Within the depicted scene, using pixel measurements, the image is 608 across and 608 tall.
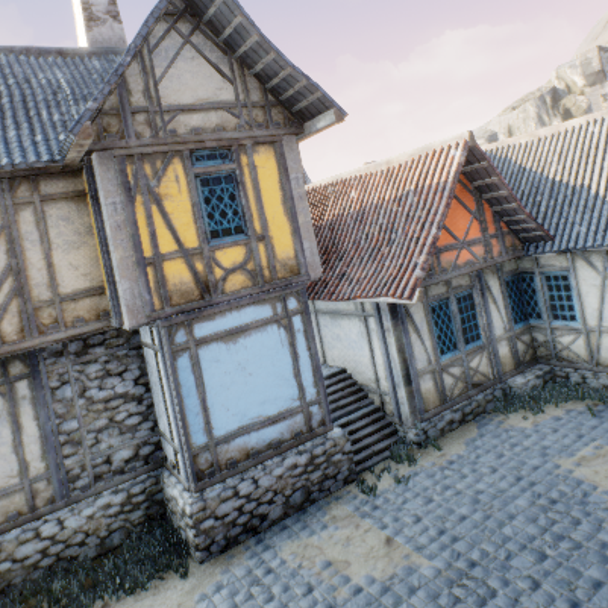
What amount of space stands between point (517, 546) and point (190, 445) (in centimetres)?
515

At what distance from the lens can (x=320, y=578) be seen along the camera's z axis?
7.81m

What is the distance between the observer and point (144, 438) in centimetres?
971

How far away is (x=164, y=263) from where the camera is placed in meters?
8.31

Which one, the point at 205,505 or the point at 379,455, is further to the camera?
the point at 379,455

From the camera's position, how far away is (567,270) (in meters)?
12.1

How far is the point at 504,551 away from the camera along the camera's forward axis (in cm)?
777

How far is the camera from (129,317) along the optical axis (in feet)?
26.3

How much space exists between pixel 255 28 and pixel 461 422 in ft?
30.9

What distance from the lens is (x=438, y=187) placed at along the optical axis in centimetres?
1035

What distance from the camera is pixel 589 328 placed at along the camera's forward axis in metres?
12.2

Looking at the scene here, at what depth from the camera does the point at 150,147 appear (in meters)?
8.01

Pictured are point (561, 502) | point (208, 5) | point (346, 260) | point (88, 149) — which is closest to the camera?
point (88, 149)

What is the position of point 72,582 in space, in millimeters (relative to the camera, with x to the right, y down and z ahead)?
(-3763, 4391, 8271)

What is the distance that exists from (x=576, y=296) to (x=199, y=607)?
1022cm

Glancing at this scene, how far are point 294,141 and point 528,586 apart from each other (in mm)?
7979

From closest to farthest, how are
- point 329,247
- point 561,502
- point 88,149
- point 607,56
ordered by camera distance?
point 88,149, point 561,502, point 329,247, point 607,56

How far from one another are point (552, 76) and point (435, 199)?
46776mm

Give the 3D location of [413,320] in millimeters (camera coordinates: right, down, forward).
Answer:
(2370, 276, 11156)

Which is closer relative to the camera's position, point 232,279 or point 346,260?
point 232,279

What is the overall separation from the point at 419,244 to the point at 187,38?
240 inches

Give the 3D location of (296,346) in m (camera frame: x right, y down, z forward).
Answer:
(-0.19, 0.76, 9.76)

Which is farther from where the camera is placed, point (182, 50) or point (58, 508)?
point (58, 508)
